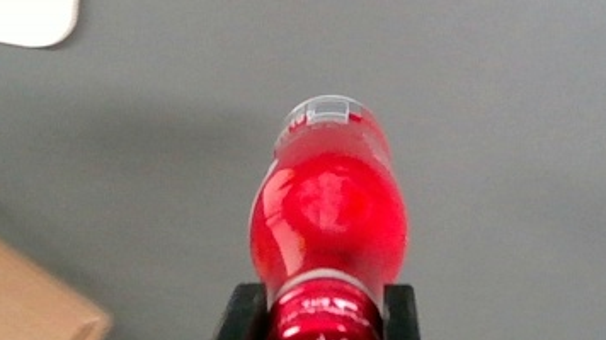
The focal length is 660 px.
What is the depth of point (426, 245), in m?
0.622
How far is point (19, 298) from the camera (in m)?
0.539
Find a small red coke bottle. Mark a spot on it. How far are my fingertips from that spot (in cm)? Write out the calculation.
Where the fingertips would meet: at (315, 321), depth ~ 15.5 cm
Small red coke bottle: at (327, 218), depth ~ 16.9 cm
Ahead = object depth - fingertip depth = 16.9 - 15.5 = 1.4 cm
Right of the fingertips ~ 0.2 cm
Down from the fingertips ~ -2.2 cm
Straight-line distance = sqrt(ahead**2 + right**2 + down**2) = sqrt(1.4**2 + 0.2**2 + (-2.2)**2) = 2.6 cm
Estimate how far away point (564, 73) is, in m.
0.592
